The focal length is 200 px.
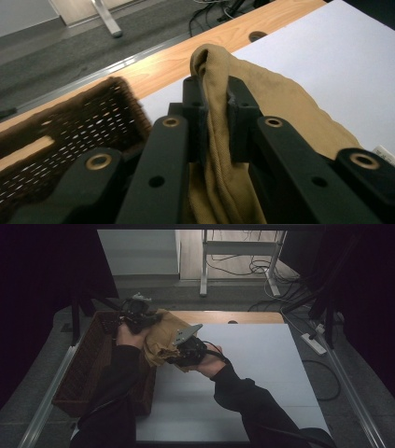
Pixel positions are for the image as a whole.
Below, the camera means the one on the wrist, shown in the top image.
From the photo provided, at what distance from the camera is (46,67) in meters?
1.21

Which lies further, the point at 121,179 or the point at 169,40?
the point at 169,40

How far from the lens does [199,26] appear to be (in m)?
1.42

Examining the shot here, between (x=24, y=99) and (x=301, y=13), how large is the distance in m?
1.35

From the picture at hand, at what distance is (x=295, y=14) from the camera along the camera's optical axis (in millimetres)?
504

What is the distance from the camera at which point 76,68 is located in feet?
3.97

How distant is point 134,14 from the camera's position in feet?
4.90

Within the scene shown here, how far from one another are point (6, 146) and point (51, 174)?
0.304 feet

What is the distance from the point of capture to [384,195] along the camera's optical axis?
0.05m

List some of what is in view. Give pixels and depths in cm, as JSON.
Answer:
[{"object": "fabric", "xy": [219, 94], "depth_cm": 10.2}]

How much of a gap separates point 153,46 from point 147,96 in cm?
108.0

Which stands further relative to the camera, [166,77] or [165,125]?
[166,77]

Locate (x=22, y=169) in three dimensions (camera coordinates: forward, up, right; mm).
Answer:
(218, -62, -190)

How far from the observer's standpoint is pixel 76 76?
118.3cm

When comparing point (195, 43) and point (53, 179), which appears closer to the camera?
point (53, 179)

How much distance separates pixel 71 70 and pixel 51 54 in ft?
0.68

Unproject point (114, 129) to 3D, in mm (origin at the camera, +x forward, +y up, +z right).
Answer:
(263, -22, -108)

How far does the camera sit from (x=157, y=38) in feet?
4.48
